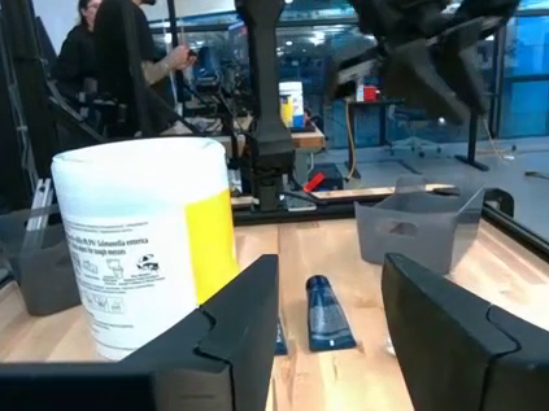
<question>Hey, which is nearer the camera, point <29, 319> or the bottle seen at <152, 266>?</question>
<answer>bottle seen at <152, 266></answer>
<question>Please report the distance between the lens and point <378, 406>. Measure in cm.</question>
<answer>32.8</answer>
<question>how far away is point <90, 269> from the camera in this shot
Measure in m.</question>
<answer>0.250</answer>
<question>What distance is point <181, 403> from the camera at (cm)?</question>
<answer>3.9</answer>
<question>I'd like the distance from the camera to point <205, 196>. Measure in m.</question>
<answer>0.256</answer>
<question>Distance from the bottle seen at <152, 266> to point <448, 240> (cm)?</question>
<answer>38.5</answer>
